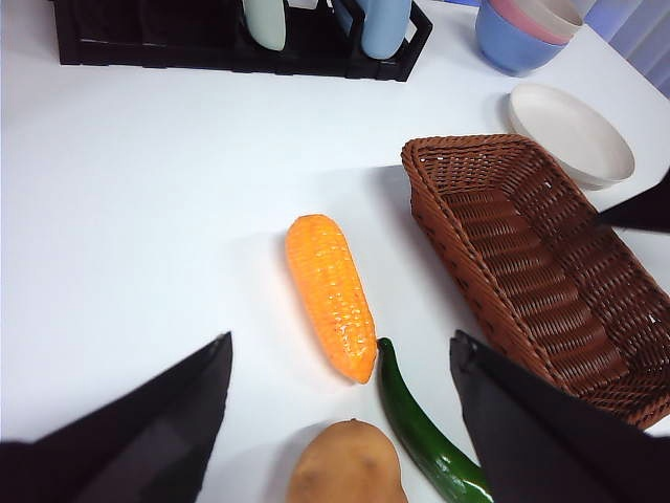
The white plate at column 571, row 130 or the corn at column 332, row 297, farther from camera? The white plate is further.
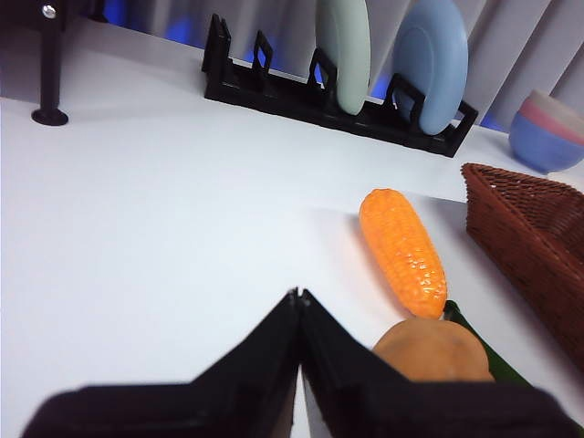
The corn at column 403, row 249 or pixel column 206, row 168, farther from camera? Pixel column 206, row 168 is further.
